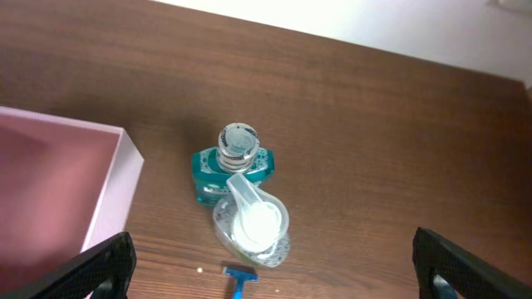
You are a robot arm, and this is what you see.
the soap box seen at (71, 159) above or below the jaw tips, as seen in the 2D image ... above
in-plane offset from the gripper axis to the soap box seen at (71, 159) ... left by 0.25 m, down by 0.08 m
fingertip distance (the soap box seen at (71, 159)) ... 0.35 m
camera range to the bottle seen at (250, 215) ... 0.19 m
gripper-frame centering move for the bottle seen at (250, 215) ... left by 0.01 m, down by 0.05 m
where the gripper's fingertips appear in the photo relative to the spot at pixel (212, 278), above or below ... above
